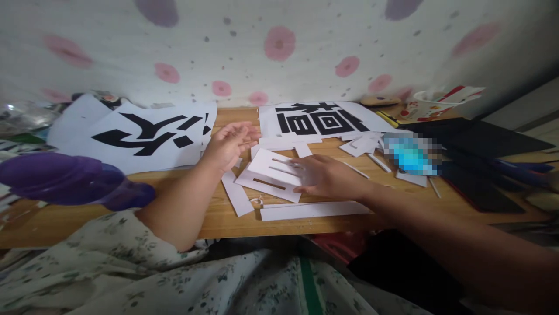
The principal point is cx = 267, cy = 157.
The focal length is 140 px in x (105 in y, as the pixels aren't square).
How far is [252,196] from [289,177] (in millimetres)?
96

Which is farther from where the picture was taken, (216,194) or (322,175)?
(216,194)

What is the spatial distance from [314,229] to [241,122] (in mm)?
288

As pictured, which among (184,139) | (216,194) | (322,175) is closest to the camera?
(322,175)

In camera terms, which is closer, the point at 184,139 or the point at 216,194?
the point at 216,194

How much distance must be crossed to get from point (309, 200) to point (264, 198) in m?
0.088

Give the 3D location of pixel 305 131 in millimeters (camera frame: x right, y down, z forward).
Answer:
(122, -112, 442)

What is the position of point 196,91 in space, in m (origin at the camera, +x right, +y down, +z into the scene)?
(-0.261, -0.325, 0.507)

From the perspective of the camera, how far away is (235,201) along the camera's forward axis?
0.897 feet

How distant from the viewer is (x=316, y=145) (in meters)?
0.394

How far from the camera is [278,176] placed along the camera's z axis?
0.247 metres

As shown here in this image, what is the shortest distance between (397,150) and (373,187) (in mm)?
261

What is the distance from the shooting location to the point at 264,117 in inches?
20.11

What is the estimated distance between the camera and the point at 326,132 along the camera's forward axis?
436 millimetres

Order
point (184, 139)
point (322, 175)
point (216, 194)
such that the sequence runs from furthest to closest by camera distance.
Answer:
point (184, 139), point (216, 194), point (322, 175)

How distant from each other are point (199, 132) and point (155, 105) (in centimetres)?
29.6

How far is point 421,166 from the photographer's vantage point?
32.2 centimetres

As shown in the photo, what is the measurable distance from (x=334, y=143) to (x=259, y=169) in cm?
27.1

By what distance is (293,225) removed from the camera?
0.242 metres

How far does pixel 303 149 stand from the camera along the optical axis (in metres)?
0.373

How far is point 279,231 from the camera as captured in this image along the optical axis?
0.770 ft

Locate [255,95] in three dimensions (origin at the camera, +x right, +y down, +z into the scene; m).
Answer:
(-0.044, -0.325, 0.540)
